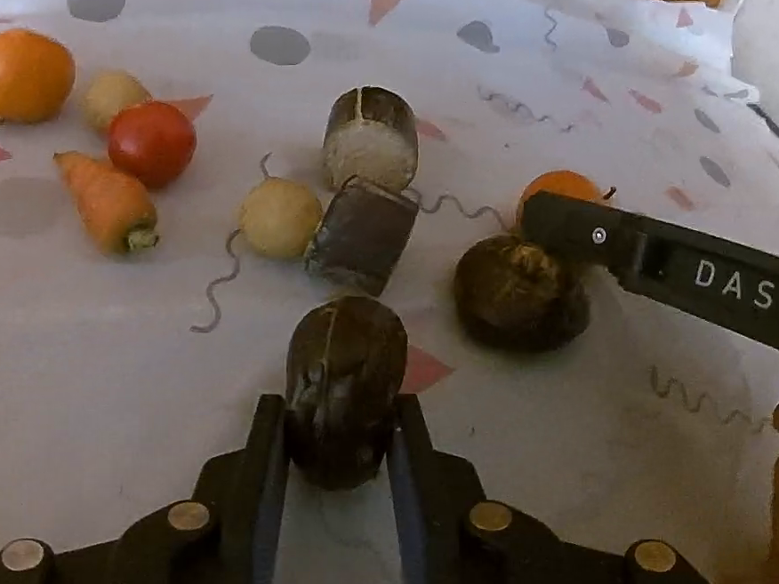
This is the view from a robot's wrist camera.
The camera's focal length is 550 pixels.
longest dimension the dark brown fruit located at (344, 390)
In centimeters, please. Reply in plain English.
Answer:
End to end, the dark brown fruit located at (344, 390) spans about 4.1 cm.
